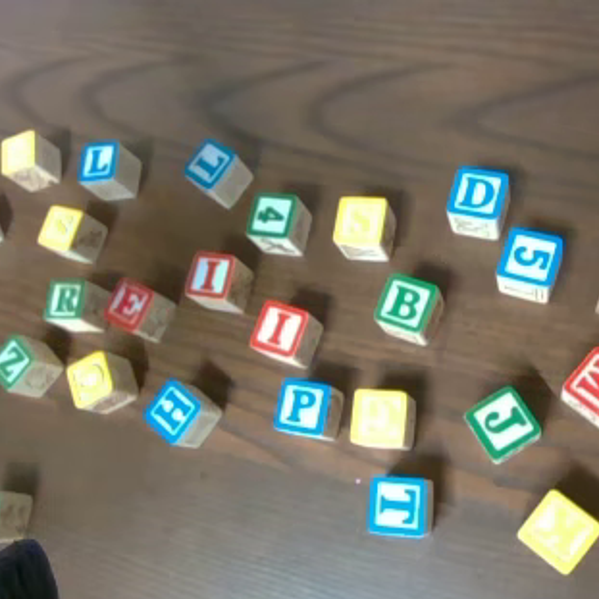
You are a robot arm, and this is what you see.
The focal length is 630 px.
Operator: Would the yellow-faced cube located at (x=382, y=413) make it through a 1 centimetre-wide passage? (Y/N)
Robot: N.
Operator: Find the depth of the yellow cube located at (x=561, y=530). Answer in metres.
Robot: The z-distance from the camera to the yellow cube located at (x=561, y=530) is 0.307 metres.
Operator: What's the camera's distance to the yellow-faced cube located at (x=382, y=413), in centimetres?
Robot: The yellow-faced cube located at (x=382, y=413) is at a depth of 34.6 centimetres.
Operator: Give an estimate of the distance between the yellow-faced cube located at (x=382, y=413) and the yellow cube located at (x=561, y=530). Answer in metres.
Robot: The Euclidean distance from the yellow-faced cube located at (x=382, y=413) to the yellow cube located at (x=561, y=530) measures 0.109 metres.
